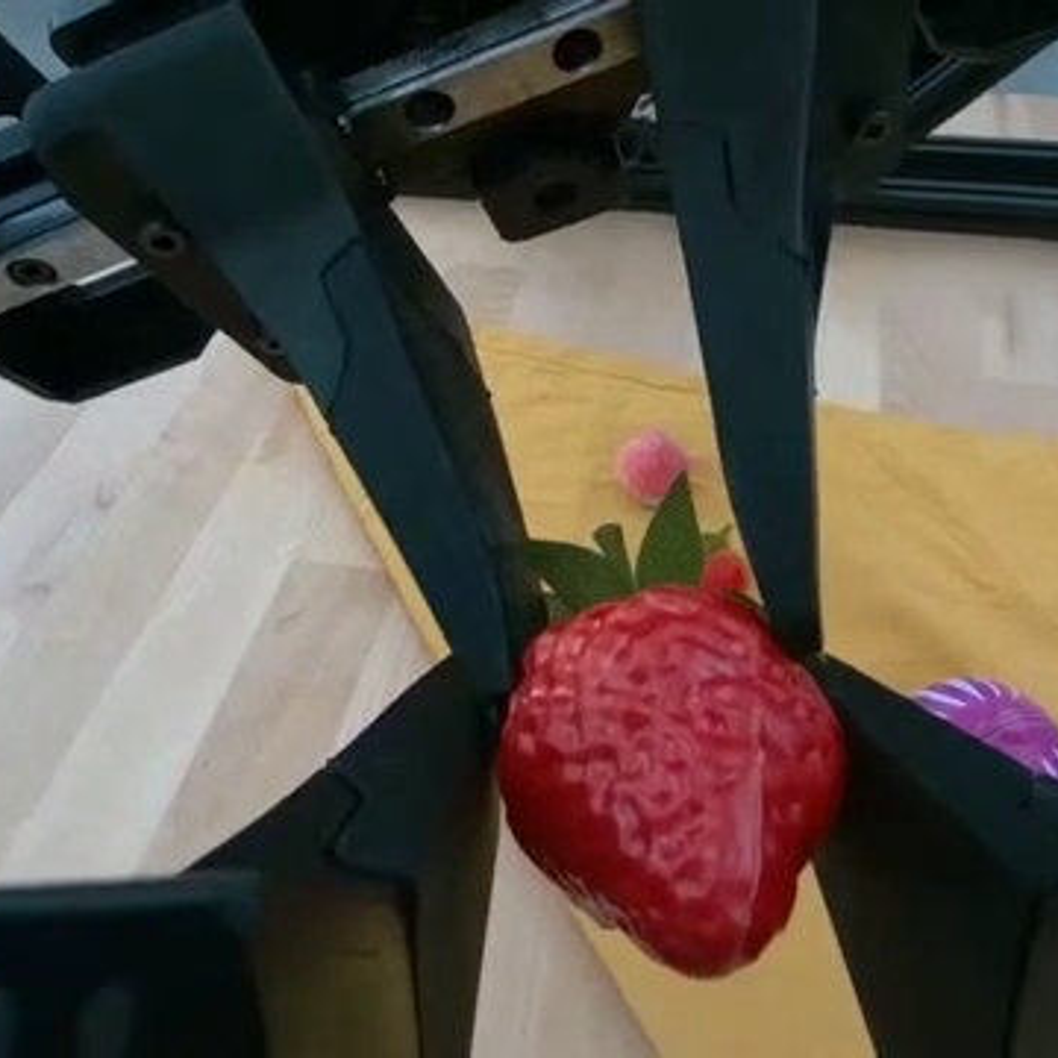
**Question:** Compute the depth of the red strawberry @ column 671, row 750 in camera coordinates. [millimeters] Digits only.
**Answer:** 80

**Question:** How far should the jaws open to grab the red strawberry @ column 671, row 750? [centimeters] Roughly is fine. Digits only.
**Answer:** 3

